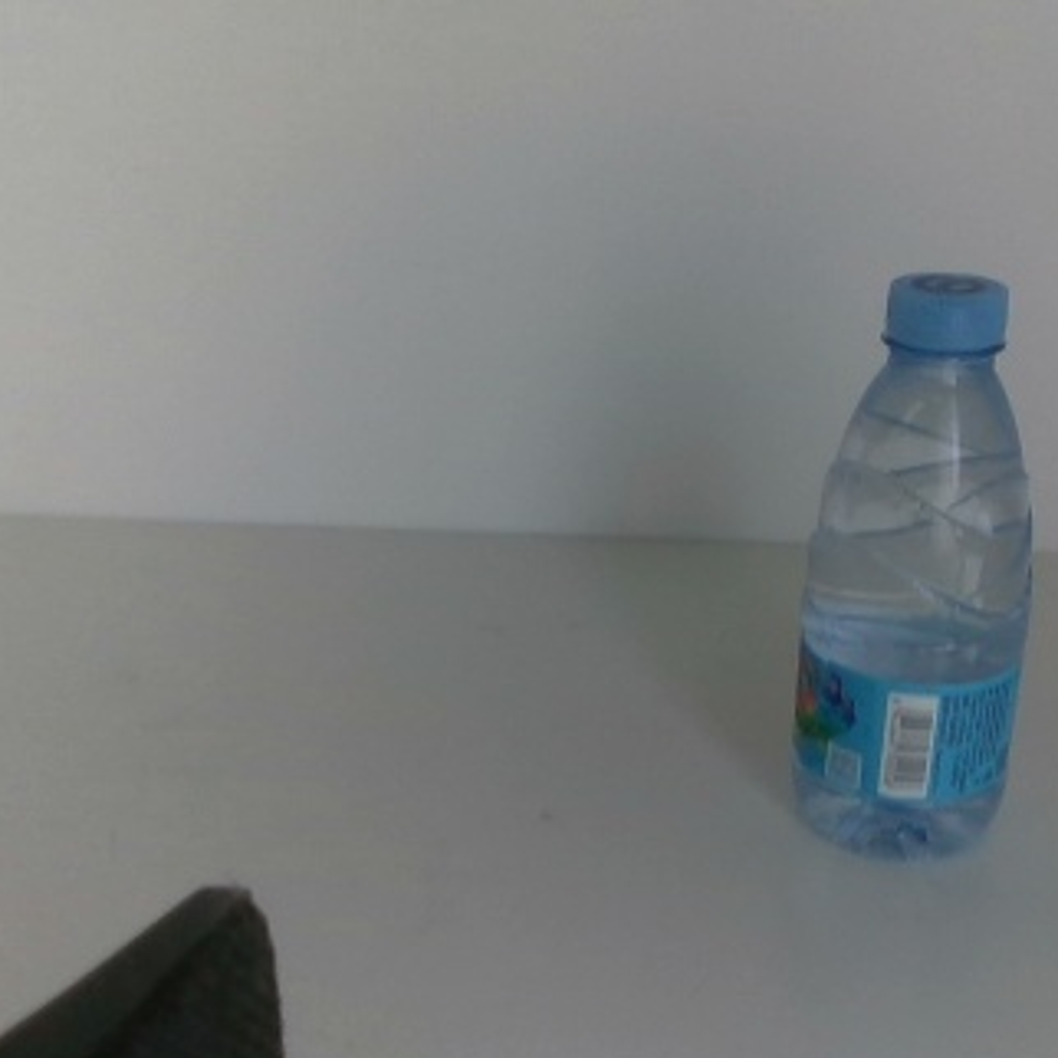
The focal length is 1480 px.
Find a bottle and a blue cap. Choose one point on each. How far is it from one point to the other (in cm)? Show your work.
Bottle: pixel (915, 589), depth ≈ 41.0 cm
Blue cap: pixel (944, 310), depth ≈ 38.5 cm
Gap in the image plane ≈ 7.2 cm
Depth gap = 41.0 − 38.5 = 2.5 cm
Distance = √(gap in the image plane² + depth gap²) = √(7.2² + 2.5²) = 7.6 cm
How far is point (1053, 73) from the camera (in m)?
0.575
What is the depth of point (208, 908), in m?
0.110
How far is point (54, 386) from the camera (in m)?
0.629
